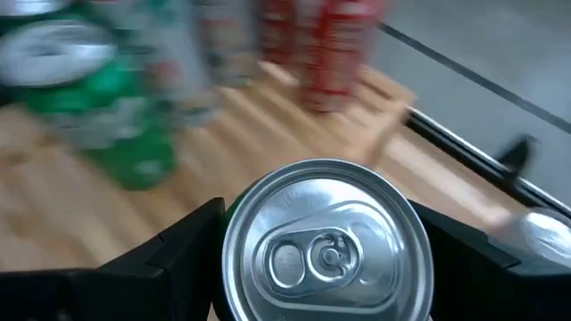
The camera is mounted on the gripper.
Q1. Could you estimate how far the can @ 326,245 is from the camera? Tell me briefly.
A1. Seen from the camera, the can @ 326,245 lies at a depth of 2.9 in.

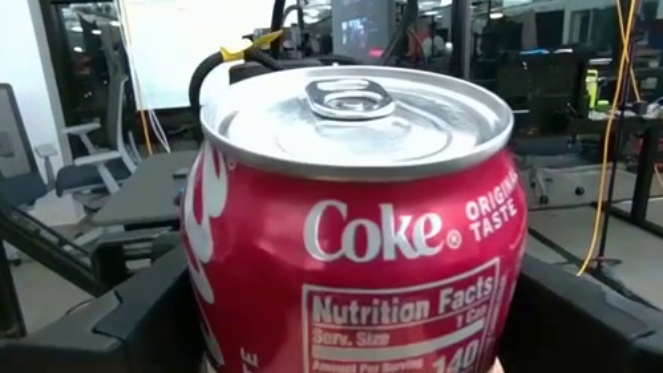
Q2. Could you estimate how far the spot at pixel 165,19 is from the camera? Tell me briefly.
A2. Seen from the camera, the spot at pixel 165,19 lies at a depth of 123.6 in.

